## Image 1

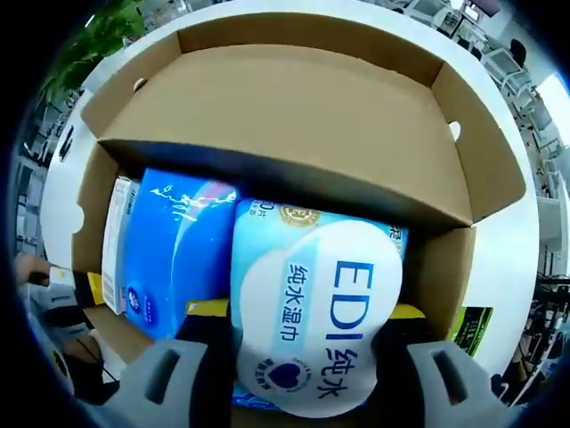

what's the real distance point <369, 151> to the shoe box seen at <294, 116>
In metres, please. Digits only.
0.040
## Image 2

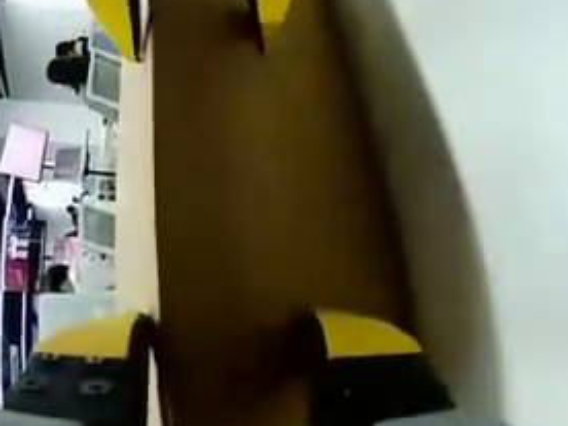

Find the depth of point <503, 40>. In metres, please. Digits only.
0.115
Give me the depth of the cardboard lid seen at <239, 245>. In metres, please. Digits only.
0.131
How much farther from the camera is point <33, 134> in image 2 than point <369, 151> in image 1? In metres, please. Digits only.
3.042
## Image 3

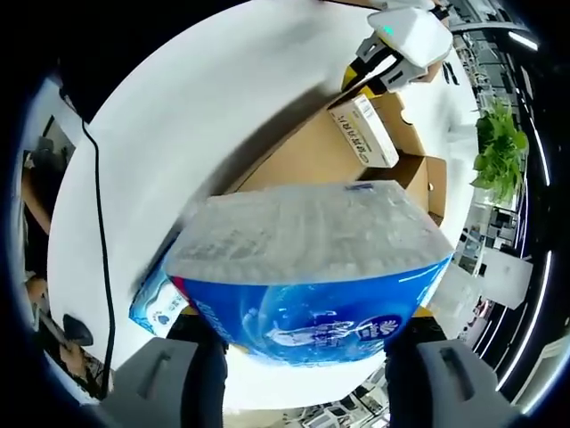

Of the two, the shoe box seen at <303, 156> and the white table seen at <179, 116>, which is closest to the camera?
white table
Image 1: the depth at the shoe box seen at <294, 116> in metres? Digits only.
0.085
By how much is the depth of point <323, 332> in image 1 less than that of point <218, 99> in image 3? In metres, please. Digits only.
0.119
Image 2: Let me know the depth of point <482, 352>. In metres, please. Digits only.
0.123
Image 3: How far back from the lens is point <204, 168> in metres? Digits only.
0.206
